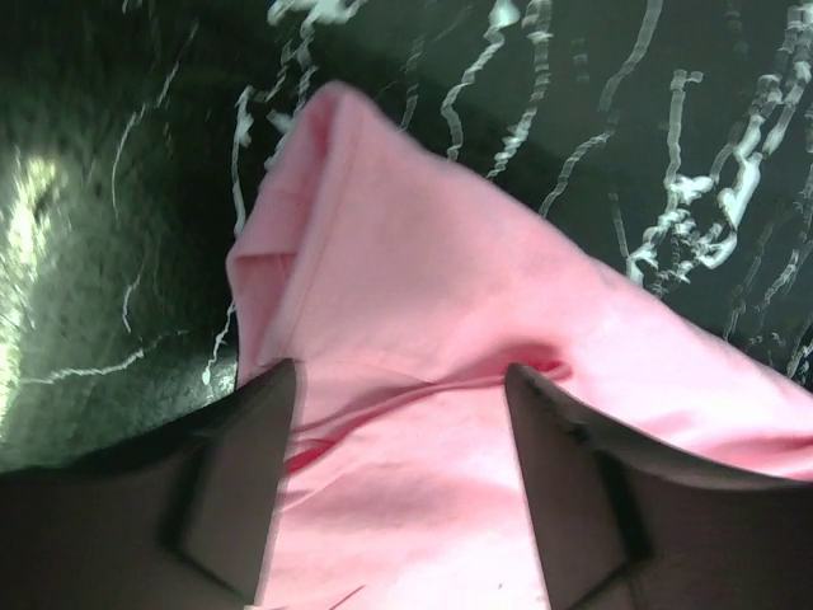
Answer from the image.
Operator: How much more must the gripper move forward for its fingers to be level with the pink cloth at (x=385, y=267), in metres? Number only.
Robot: 0.021
